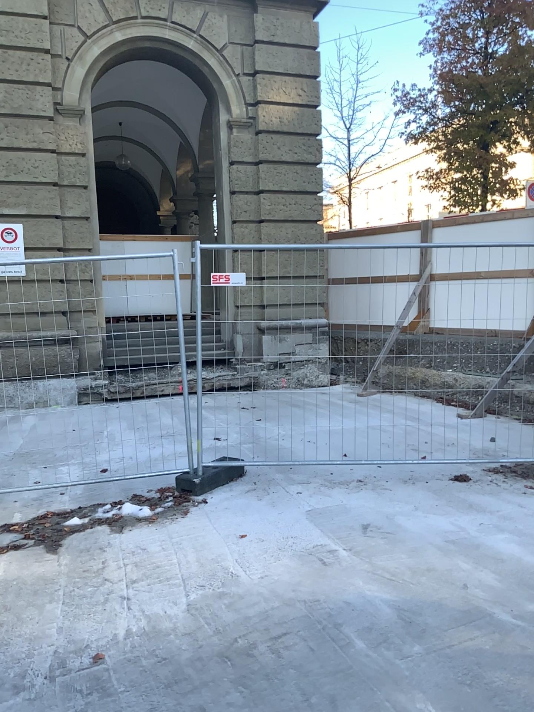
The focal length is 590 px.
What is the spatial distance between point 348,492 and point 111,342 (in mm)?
2215

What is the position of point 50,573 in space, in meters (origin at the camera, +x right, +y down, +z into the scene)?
(-1.28, 1.33, 3.51)

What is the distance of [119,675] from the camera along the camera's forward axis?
247 centimetres

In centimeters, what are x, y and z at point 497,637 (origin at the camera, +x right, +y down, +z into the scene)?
(102, 127, 261)

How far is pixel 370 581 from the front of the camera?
3137 millimetres

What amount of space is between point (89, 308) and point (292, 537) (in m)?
2.39

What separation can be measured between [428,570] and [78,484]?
9.57 ft

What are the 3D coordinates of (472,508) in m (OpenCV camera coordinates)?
(1.46, 1.14, 4.17)

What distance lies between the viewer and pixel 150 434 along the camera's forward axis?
4.95 m

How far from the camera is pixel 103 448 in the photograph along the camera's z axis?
16.2 ft

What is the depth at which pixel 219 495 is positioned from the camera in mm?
4691

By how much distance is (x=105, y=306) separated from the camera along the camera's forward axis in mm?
4742

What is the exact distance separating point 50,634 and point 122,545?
3.24ft

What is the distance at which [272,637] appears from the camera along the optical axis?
267 cm

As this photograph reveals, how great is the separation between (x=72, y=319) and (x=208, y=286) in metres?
1.11

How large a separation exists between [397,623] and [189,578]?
46.8 inches

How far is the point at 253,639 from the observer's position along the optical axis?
2.66m

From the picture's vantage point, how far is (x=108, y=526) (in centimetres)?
418
